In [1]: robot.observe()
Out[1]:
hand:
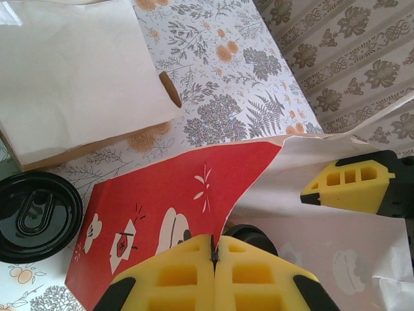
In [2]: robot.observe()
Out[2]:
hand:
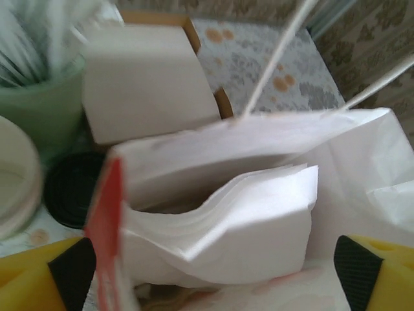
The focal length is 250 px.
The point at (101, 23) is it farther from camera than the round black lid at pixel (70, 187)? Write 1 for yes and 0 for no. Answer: 0
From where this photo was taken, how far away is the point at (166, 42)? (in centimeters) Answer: It's about 41.0 cm away.
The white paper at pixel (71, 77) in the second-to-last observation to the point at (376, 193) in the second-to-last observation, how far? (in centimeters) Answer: Somewhere around 32.6 cm.
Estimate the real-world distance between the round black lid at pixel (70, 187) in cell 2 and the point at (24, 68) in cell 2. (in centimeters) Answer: Around 14.0 cm.
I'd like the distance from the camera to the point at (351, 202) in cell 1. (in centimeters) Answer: About 18.9 cm.
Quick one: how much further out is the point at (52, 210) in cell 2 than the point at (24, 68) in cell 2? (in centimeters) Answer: I'd say 5.5 cm.
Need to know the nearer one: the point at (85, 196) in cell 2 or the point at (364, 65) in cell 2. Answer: The point at (85, 196) in cell 2 is nearer the lens.
